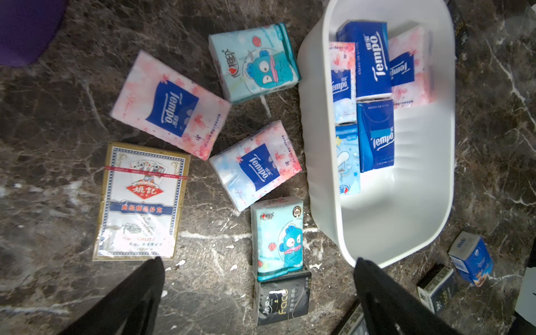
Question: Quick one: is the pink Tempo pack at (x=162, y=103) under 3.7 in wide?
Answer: yes

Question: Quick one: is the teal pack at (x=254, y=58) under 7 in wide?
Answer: yes

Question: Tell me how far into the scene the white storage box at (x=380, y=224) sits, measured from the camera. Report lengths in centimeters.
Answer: 24.5 cm

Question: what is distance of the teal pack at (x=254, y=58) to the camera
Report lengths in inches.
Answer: 6.4 in

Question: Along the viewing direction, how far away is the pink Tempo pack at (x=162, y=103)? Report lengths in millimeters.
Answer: 142 mm

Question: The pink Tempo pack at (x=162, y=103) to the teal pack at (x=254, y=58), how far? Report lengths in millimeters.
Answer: 83 mm

